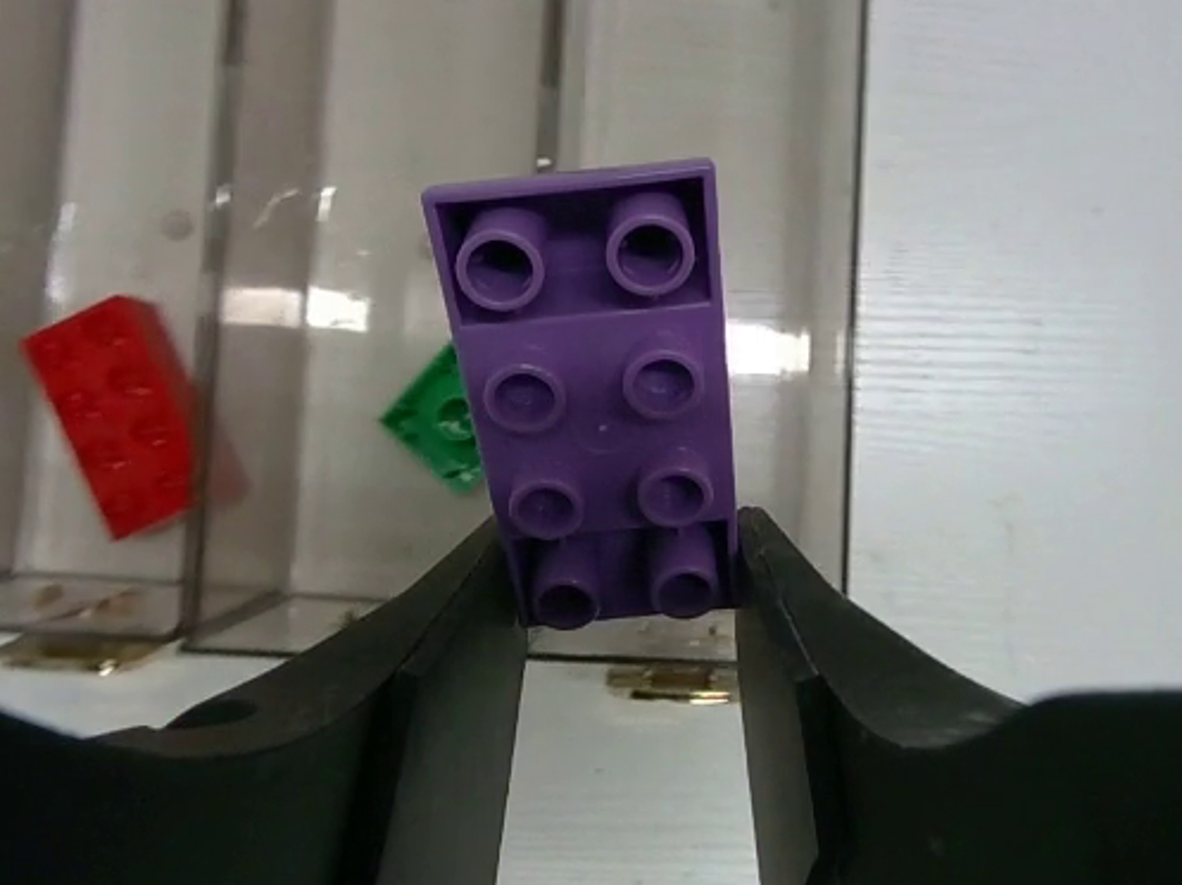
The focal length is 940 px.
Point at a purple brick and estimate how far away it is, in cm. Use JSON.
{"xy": [579, 277], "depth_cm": 10.9}
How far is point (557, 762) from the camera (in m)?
0.284
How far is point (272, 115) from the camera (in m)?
0.255
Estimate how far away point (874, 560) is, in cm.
28.7
